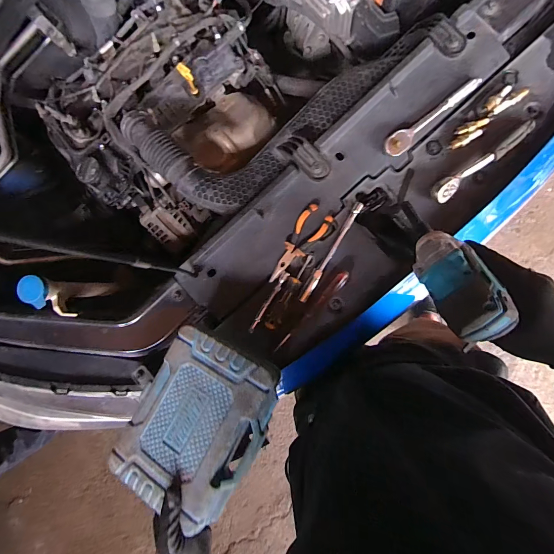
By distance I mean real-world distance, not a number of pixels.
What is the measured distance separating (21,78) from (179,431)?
3.104 ft

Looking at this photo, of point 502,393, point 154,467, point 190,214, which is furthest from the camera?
point 190,214

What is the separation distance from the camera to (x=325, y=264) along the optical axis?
572mm

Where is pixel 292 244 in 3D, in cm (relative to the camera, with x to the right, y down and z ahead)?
(2.7, -5.7, 56.2)

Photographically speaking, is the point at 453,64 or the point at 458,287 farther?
the point at 453,64

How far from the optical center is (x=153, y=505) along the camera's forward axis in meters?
0.440

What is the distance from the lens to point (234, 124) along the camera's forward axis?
69.9 cm

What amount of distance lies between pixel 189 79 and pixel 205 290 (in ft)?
1.415

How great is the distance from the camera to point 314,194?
580mm

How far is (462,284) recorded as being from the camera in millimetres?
322

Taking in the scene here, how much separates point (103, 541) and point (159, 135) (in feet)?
5.624

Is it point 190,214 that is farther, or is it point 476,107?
point 190,214

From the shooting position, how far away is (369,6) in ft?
2.049

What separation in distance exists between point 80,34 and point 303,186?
30.38 inches

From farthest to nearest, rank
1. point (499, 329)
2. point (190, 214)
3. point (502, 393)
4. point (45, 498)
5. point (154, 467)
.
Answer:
point (45, 498) > point (190, 214) > point (154, 467) > point (502, 393) > point (499, 329)

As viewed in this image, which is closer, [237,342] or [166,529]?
[166,529]

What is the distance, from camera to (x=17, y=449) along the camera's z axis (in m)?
1.089

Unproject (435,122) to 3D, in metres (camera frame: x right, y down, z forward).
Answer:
(0.277, -0.270, 0.556)

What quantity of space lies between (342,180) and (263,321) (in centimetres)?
29.1

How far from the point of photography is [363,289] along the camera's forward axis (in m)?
0.574

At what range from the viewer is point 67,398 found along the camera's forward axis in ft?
1.944

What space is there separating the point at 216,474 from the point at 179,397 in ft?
0.381

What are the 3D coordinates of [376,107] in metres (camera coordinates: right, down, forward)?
(0.174, -0.295, 0.558)
